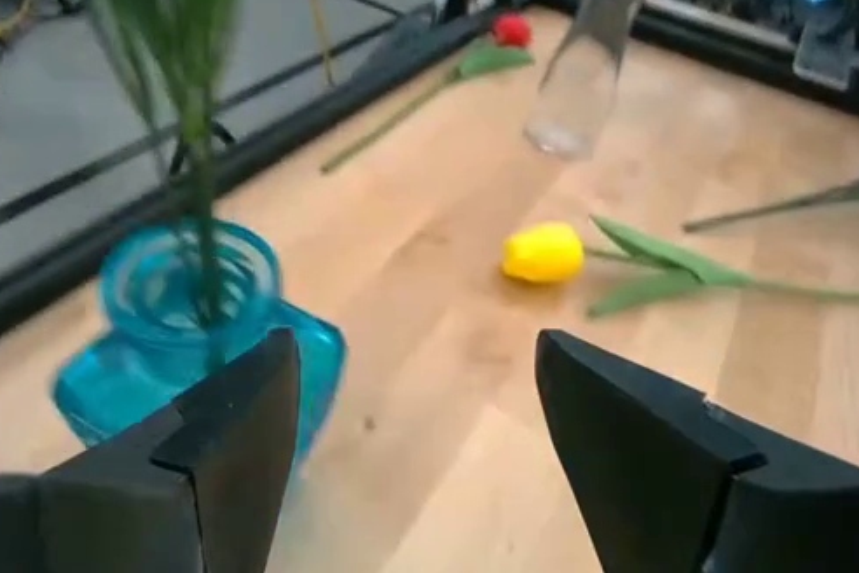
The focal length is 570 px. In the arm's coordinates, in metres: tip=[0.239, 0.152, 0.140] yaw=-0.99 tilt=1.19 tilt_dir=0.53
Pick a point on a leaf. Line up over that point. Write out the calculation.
Leaf: pixel (638, 243)
Where the gripper would land: below the image
Gap right in the image ≈ 0.175 m
Gap up in the image ≈ 0.209 m
Image right, in the arm's axes = (cos(yaw), sin(yaw)) = (cos(-0.99), sin(-0.99)) = (0.549, -0.836)
Image up, in the arm's axes = (-sin(yaw), cos(yaw)) = (0.836, 0.549)
Move = gap right · image right + gap up · image up = 0.175 · (0.549, -0.836) + 0.209 · (0.836, 0.549) = (0.271, -0.032) m
New position = tip + move = (0.239, 0.152) + (0.271, -0.032) = (0.510, 0.120) m
Distance to move = √(0.271² + (-0.032)²) = 0.273 m
Already lined up (within 0.02 m)? 0.273 ≥ 0.02, so no
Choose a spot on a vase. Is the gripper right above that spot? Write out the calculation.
Vase: pixel (577, 98)
Where the gripper would land: below the image
Gap right in the image ≈ 0.155 m
Gap up in the image ≈ 0.329 m
Image right, in the arm's axes = (cos(yaw), sin(yaw)) = (cos(-0.99), sin(-0.99)) = (0.549, -0.836)
Image up, in the arm's axes = (-sin(yaw), cos(yaw)) = (0.836, 0.549)
Move = gap right · image right + gap up · image up = 0.155 · (0.549, -0.836) + 0.329 · (0.836, 0.549) = (0.360, 0.051) m
New position = tip + move = (0.239, 0.152) + (0.360, 0.051) = (0.599, 0.203) m
Distance to move = √(0.360² + 0.051²) = 0.364 m
Lined up (within 0.02 m)? 0.364 ≥ 0.02, so no
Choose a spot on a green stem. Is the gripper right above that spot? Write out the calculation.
Green stem: pixel (444, 84)
Where the gripper would land: below the image
Gap right in the image ≈ 0.070 m
Gap up in the image ≈ 0.418 m
Image right, in the arm's axes = (cos(yaw), sin(yaw)) = (cos(-0.99), sin(-0.99)) = (0.549, -0.836)
Image up, in the arm's axes = (-sin(yaw), cos(yaw)) = (0.836, 0.549)
Move = gap right · image right + gap up · image up = 0.070 · (0.549, -0.836) + 0.418 · (0.836, 0.549) = (0.388, 0.171) m
New position = tip + move = (0.239, 0.152) + (0.388, 0.171) = (0.627, 0.323) m
Distance to move = √(0.388² + 0.171²) = 0.424 m
Lined up (within 0.02 m)? 0.424 ≥ 0.02, so no
